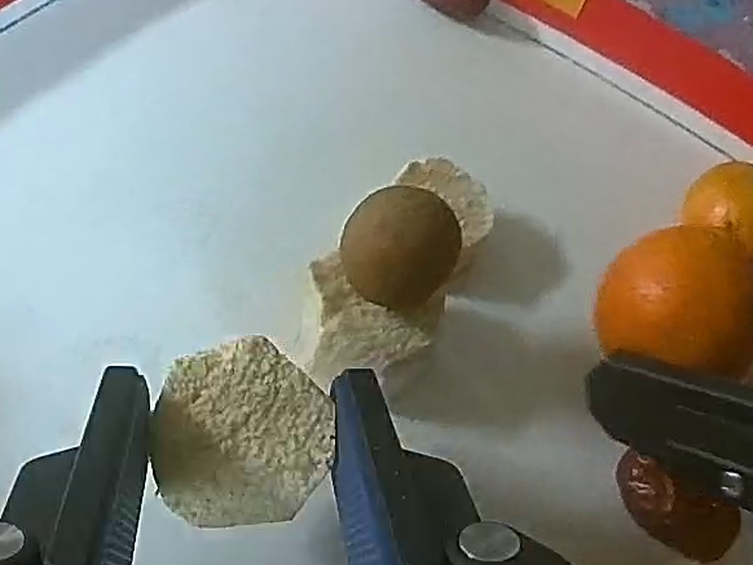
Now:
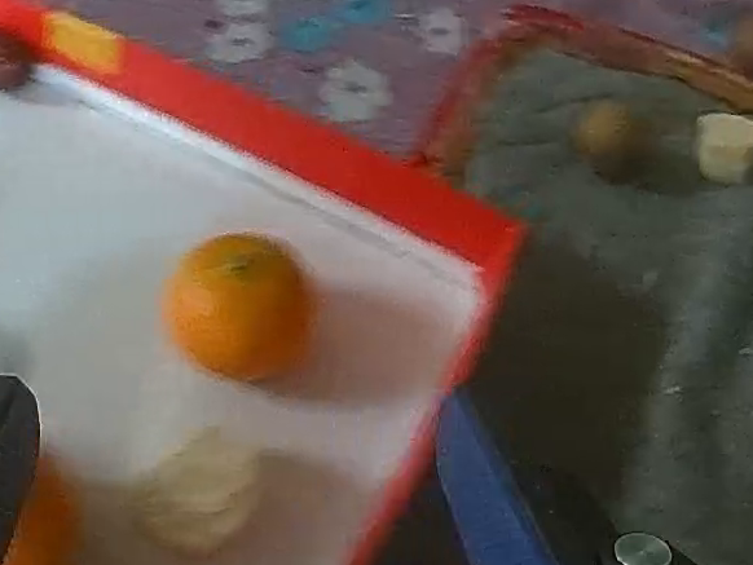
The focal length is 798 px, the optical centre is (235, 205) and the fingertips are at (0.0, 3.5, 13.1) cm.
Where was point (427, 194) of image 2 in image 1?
out of view
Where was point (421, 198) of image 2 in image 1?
out of view
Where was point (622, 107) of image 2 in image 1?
out of view
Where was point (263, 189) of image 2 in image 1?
[700, 141]
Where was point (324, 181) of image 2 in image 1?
out of view
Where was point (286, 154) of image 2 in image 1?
[729, 112]
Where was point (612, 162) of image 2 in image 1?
out of view
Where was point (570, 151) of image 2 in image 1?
out of view
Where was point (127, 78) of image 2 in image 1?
[583, 24]
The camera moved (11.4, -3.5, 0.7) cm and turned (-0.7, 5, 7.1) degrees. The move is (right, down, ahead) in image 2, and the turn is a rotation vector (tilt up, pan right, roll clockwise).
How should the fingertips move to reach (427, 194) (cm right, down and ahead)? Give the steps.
Same point in image 1: out of view, so can't triangulate
Depth by eye ≈ 19.4 cm
Right of the camera = (x − centre x) × depth ÷ focal length = (427 − 235) × 19.4 ÷ 798 = 4.7 cm
Down from the camera = (y − centre y) × depth ÷ focal length = (194 − 205) × 19.4 ÷ 798 = -0.3 cm
From the fingertips = (right, down, depth) − fingertips = (4.7, -0.3, 19.4) − (0.0, 3.5, 13.1) = (4.7, -3.8, 6.3) cm
Between the fingers? no
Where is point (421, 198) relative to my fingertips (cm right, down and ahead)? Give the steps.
Same point in image 1: out of view, so can't triangulate
Depth by eye ≈ 19.6 cm
Right of the camera = (x − centre x) × depth ÷ focal length = (421 − 235) × 19.6 ÷ 798 = 4.6 cm
Down from the camera = (y − centre y) × depth ÷ focal length = (198 − 205) × 19.6 ÷ 798 = -0.2 cm
From the fingertips = (right, down, depth) − fingertips = (4.6, -0.2, 19.6) − (0.0, 3.5, 13.1) = (4.6, -3.7, 6.5) cm
Between the fingers? no
